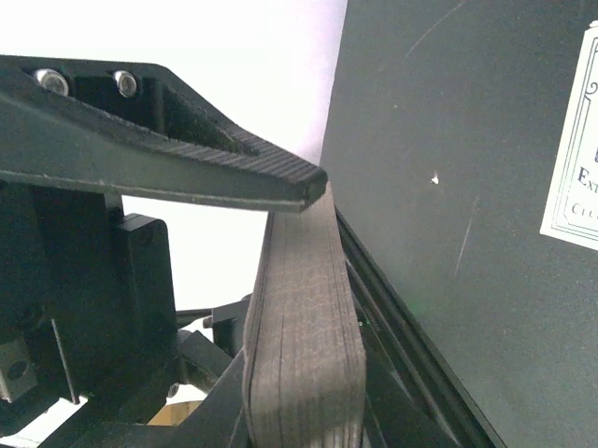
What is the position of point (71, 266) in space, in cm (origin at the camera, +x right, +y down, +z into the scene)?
(-7.0, 1.3, 11.3)

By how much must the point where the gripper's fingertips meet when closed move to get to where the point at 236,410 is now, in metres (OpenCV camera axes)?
(-0.014, 0.002, -0.027)

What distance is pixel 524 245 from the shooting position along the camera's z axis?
20.2 centimetres

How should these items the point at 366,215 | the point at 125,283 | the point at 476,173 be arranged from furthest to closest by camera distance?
the point at 366,215
the point at 476,173
the point at 125,283

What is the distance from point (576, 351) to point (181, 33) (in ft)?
1.639

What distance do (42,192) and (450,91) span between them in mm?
254

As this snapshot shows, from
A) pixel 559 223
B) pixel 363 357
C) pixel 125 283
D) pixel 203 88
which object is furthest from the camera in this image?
pixel 203 88

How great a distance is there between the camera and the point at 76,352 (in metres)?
0.119

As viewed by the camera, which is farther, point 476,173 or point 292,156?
point 476,173

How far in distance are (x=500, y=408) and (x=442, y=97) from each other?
0.692 ft

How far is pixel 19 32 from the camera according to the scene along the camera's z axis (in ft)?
1.401

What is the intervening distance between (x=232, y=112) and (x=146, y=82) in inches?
17.29

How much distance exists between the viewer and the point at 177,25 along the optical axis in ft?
1.479

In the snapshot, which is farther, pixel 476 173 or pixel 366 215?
pixel 366 215

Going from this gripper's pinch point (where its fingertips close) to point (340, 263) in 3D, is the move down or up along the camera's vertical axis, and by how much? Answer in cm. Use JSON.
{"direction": "up", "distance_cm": 2.4}

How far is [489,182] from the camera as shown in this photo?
22.6cm

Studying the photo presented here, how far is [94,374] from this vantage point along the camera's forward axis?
0.127 meters

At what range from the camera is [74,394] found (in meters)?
0.120

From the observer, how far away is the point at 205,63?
48.3 cm

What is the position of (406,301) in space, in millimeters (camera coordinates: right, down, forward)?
(97, 66, 316)

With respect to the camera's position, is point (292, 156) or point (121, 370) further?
point (121, 370)

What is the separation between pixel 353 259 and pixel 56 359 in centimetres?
32.3

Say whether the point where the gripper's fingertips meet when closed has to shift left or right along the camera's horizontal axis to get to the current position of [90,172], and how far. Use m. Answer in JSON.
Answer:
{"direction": "left", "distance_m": 0.045}

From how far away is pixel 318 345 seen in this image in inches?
2.40

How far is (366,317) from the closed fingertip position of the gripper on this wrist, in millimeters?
278

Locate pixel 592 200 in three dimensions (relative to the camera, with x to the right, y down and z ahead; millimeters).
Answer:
(122, -10, 148)
